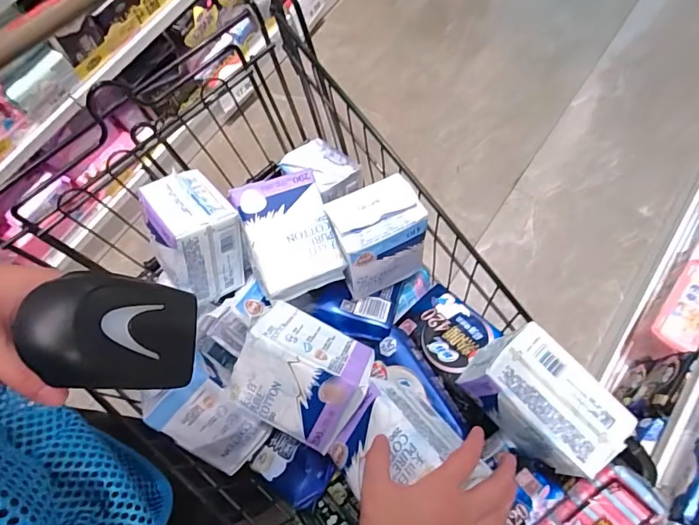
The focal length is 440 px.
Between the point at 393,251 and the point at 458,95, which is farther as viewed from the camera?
the point at 458,95

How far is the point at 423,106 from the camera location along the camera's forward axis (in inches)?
63.44

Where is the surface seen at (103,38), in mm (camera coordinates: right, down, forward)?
(-590, -536, 1065)

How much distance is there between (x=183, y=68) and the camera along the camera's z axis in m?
1.216

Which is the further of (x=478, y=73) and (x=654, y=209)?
(x=478, y=73)

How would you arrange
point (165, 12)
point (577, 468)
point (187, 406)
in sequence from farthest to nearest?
point (165, 12) → point (187, 406) → point (577, 468)

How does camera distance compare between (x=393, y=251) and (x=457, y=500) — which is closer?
(x=457, y=500)

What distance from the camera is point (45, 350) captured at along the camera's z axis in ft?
0.800

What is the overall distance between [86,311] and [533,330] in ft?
1.205

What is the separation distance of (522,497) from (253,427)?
0.903 feet

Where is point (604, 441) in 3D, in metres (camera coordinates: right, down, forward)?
(0.226, 0.158, 0.394)

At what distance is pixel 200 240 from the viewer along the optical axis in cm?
46.3

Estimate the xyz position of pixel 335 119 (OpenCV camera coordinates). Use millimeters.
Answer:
(-18, -183, 568)

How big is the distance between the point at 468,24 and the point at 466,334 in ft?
4.841

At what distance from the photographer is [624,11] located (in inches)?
63.38

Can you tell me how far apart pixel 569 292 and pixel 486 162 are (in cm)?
47.2

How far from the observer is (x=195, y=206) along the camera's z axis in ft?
1.568

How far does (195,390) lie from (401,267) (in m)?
0.265

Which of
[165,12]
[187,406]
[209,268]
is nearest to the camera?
[187,406]

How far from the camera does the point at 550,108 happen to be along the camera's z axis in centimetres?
148.8

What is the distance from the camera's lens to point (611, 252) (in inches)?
50.50

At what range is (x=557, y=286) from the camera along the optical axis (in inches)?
50.84

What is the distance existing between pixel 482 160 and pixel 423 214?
1058mm
